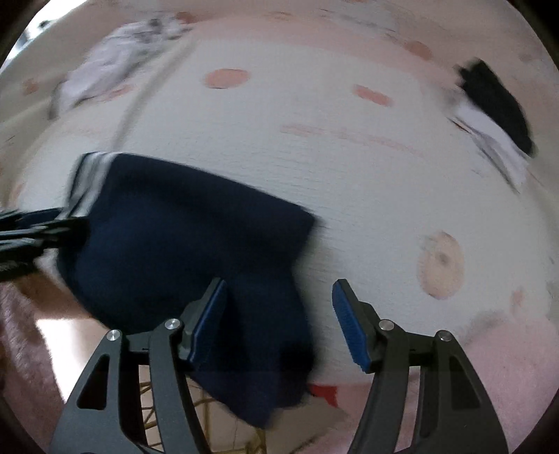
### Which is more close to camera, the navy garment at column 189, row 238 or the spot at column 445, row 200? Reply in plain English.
Comparing how far the navy garment at column 189, row 238 and the spot at column 445, row 200 are from the camera, the nearer is the navy garment at column 189, row 238.

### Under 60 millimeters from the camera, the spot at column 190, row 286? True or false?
false

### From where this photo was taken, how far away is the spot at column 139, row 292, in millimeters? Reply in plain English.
Relative to the camera, the spot at column 139, row 292 sits at a depth of 110 millimeters.

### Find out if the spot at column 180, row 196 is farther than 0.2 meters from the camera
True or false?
false

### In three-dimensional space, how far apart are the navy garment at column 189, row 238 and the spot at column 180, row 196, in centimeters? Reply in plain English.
The navy garment at column 189, row 238 and the spot at column 180, row 196 sit about 2.8 centimeters from each other.

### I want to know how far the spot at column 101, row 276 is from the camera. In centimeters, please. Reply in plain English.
From the lens, the spot at column 101, row 276 is about 10.9 centimeters away.

